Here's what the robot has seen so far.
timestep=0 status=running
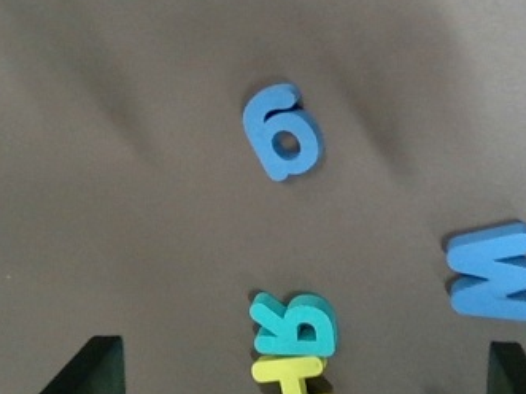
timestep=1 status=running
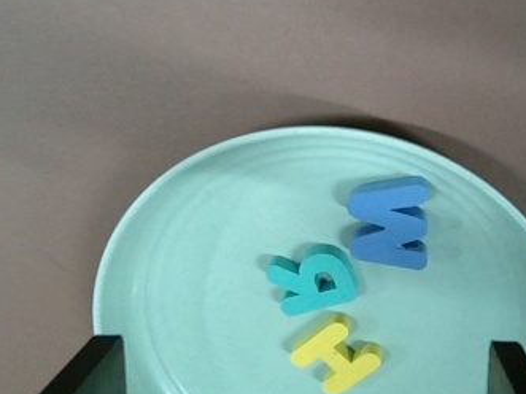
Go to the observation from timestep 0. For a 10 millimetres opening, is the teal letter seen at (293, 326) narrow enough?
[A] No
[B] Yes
A
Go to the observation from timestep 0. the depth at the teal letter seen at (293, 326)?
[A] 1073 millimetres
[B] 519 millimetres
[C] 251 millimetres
C
